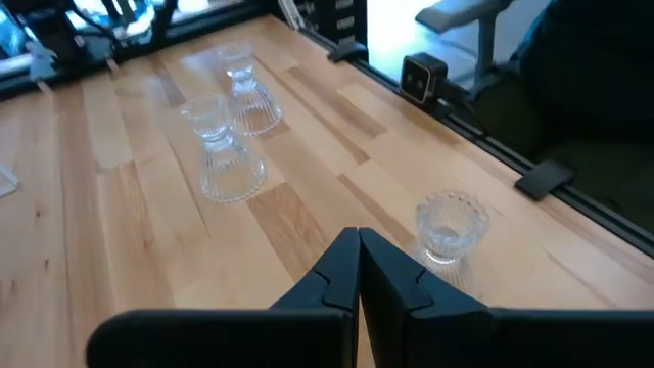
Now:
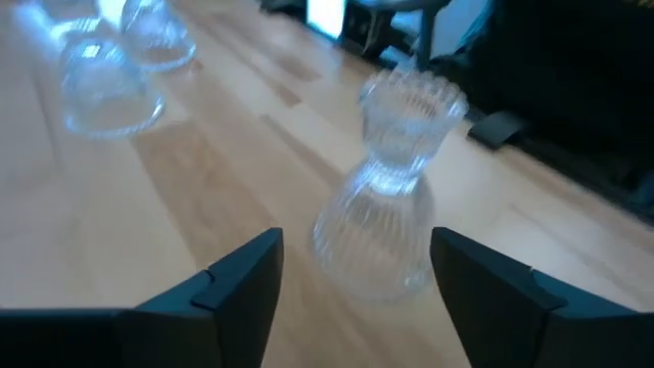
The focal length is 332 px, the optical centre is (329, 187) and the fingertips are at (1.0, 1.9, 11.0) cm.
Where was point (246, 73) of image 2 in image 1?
[323, 131]
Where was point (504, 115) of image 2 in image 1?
[550, 165]
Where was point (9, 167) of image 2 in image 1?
[176, 231]
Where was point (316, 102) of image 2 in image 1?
[382, 158]
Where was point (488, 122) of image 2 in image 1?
[534, 174]
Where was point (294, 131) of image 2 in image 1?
[365, 188]
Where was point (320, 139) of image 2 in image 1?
[387, 196]
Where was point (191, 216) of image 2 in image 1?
[298, 267]
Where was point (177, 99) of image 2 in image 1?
[274, 163]
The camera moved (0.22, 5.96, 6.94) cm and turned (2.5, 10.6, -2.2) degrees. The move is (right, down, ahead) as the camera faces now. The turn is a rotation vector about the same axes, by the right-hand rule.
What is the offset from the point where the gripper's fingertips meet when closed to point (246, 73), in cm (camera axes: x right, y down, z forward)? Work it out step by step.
Same point in image 1: (323, 131)
Lens distortion: small
Corrected for the turn = (323, 131) rotated by (-2.5, -10.6, 2.2) degrees = (263, 143)
Shift in y = 143 - 73 = 70 px
Pixels from centre = 143 - 187 = -44 px
Depth = (focal length * move down - pixels from centre * move ahead) / shift = (332 * 5.96 - (-44) * 6.94) / 70 = (1978.72 - (-305.36)) / 70 = 2284.08 / 70 = 32.6 cm
Right of the camera = (x - centre x) * depth / focal length = (246 - 329) * 32.6 / 332 = -8.2 cm
Down from the camera = (y - centre y) * depth / focal length = (73 - 187) * 32.6 / 332 = -11.2 cm
Offset = (right, down, depth) - fingertips = (-8.2, -11.2, 32.6) - (1.0, 1.9, 11.0) = (-9.2, -13.1, 21.6) cm
Between the fingers? no
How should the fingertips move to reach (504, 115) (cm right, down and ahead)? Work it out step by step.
Same point in image 1: (550, 165)
Lens distortion: small
Corrected for the turn = (550, 165) rotated by (-2.5, -10.6, 2.2) degrees = (470, 188)
Shift in y = 188 - 115 = 73 px
Pixels from centre = 188 - 187 = 1 px
Depth = (focal length * move down - pixels from centre * move ahead) / shift = (332 * 5.96 - 1 * 6.94) / 73 = (1978.72 - 6.94) / 73 = 1971.78 / 73 = 27.0 cm
Right of the camera: about 14.4 cm
Down from the camera: about -6.0 cm
Offset = (right, down, depth) - fingertips = (14.4, -6.0, 27.0) - (1.0, 1.9, 11.0) = (13.4, -7.9, 16.0) cm
Between the fingers? no
